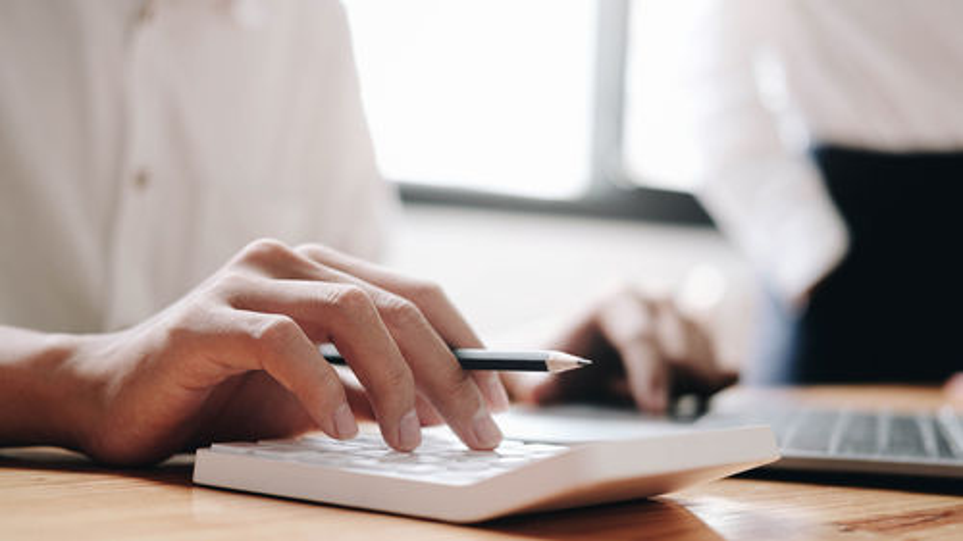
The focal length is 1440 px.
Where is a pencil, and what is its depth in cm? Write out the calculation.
Location: (495, 359)
Endpoints: (322, 353), (590, 362)
Apparent size = sqrt((590 - 322)**2 + (362 - 353)**2) = 268 px
Actual size ~ 10.0 cm
Distance from the camera = focal length * actual size / apparent size = 1440 * 10.0 / 268 = 53.7 cm
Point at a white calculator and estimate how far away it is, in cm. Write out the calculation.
Location: (478, 472)
Endpoints: (195, 478), (773, 455)
Apparent size = sqrt((773 - 195)**2 + (478 - 455)**2) = 578 px
Actual size ~ 20.1 cm
Distance from the camera = focal length * actual size / apparent size = 1440 * 20.1 / 578 = 50.1 cm
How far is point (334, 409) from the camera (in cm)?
54.2
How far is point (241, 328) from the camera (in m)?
0.539
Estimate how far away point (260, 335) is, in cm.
53.5
